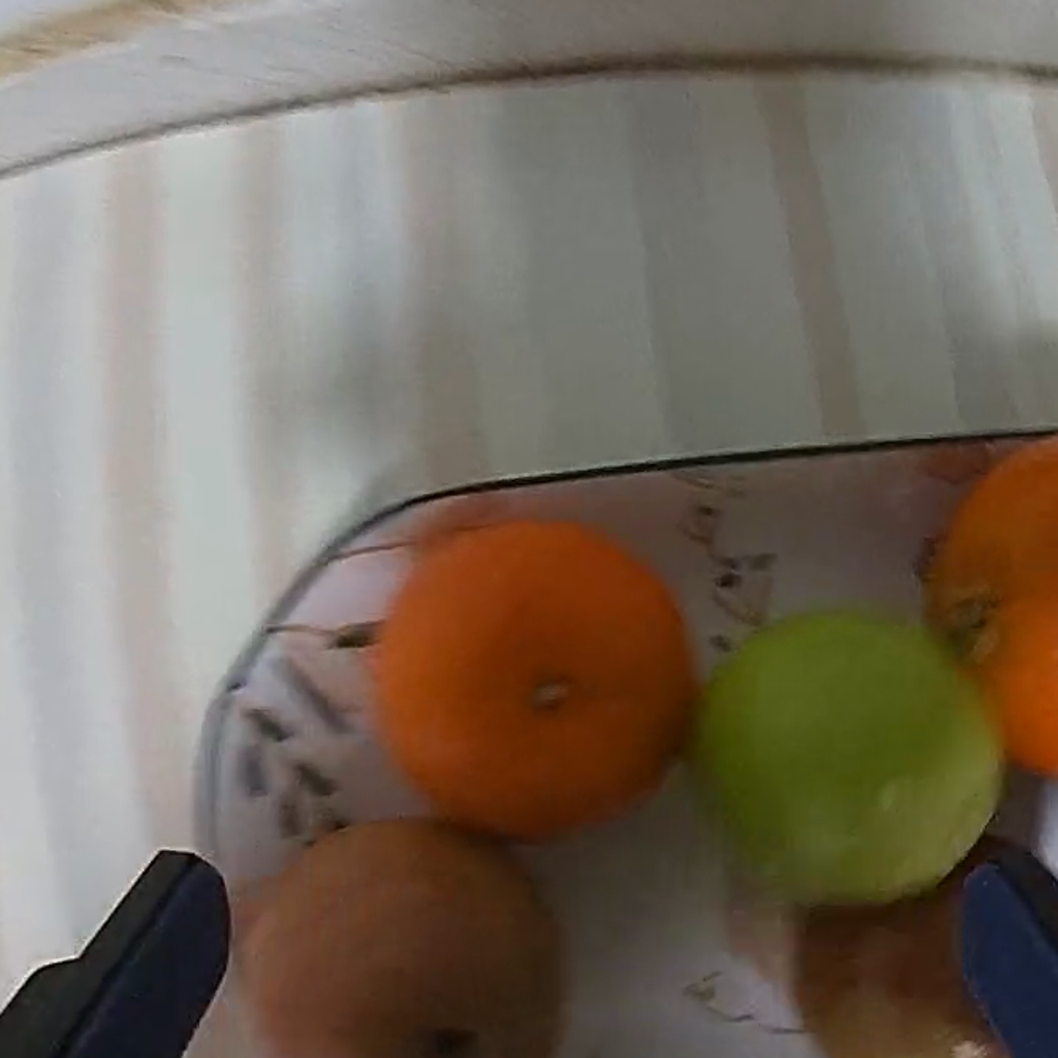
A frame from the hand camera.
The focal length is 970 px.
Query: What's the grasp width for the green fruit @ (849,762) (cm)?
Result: Approximately 5.2 cm.
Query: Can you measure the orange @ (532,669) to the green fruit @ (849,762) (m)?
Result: Just about 0.057 m.
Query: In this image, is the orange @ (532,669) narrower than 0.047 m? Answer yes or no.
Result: no
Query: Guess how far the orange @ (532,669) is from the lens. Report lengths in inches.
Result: Looks like 6.7 in.
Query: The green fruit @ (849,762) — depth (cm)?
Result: It's about 15.9 cm away.
